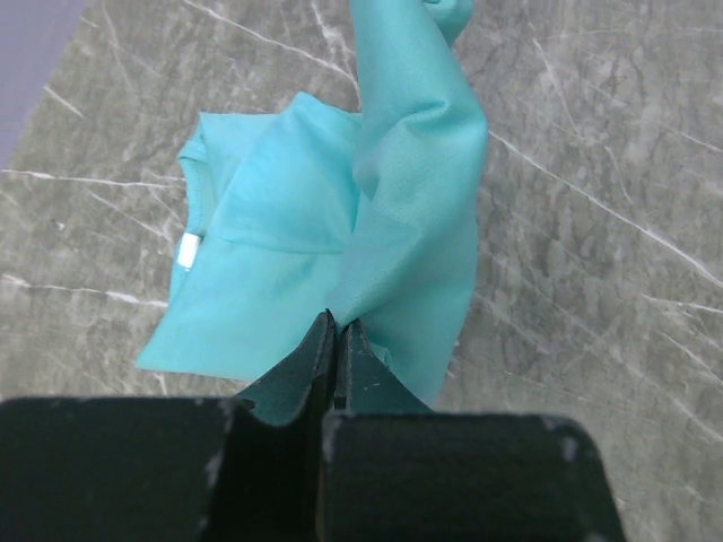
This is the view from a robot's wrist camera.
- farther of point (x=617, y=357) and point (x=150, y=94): point (x=150, y=94)
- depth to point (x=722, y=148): 12 in
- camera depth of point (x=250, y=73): 15 in
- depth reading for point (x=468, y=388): 12 in
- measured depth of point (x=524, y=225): 12 in
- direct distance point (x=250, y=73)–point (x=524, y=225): 11 in
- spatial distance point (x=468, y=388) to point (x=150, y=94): 15 in
